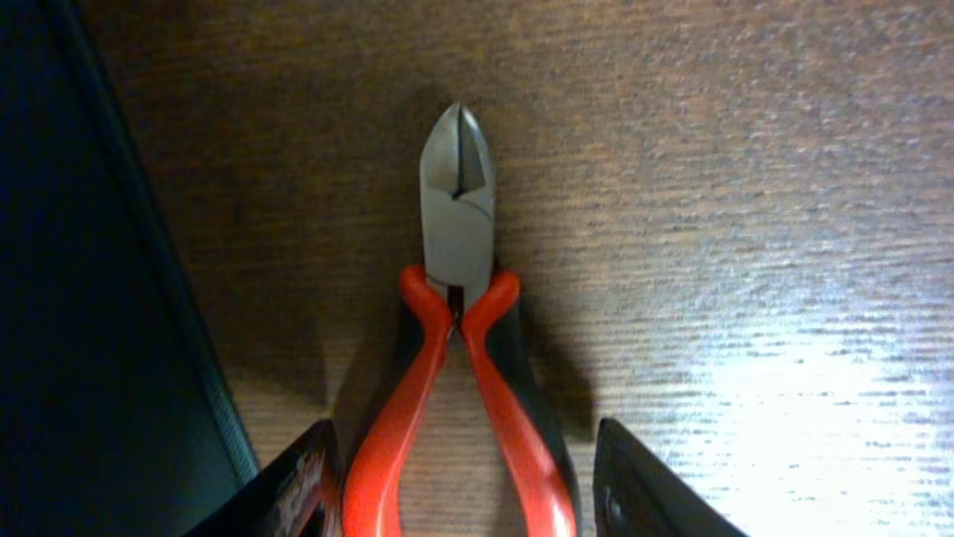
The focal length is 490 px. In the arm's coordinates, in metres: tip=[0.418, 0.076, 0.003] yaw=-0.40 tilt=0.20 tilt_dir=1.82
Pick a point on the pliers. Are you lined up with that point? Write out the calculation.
Pliers: pixel (455, 296)
Where the gripper would land: (477, 417)
Gap right in the image ≈ -0.004 m
Gap up in the image ≈ 0.030 m
Image right, in the arm's axes = (cos(yaw), sin(yaw)) = (cos(-0.40), sin(-0.40)) = (0.921, -0.389)
Image up, in the arm's axes = (-sin(yaw), cos(yaw)) = (0.389, 0.921)
Move = gap right * image right + gap up * image up = -0.004 * (0.921, -0.389) + 0.030 * (0.389, 0.921) = (0.008, 0.029) m
Goal = tip + move = (0.418, 0.076) + (0.008, 0.029) = (0.426, 0.105) m
Length of the move = sqrt(0.008^2 + 0.029^2) = 0.030 m
Lined up (within 0.02 m)? 0.030 >= 0.02, so no
